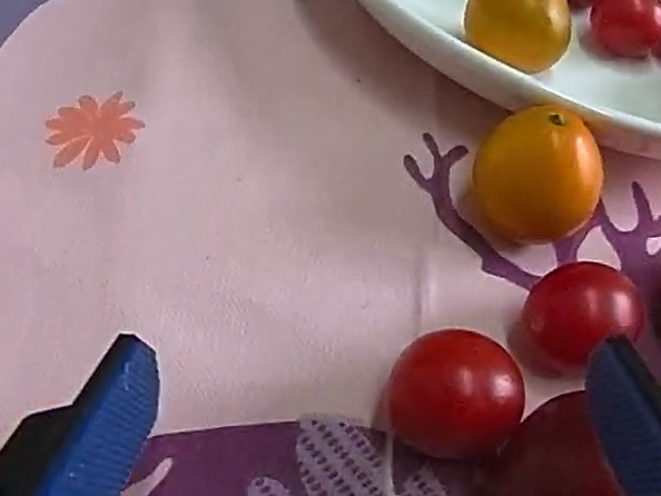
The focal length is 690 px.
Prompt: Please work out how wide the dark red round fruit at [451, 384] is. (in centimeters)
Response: 3.1 cm.

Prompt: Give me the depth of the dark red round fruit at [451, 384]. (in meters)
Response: 0.140 m.

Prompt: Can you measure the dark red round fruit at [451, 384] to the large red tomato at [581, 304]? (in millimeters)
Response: 40 mm.

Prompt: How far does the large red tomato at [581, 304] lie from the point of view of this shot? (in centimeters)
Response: 15.8 cm.

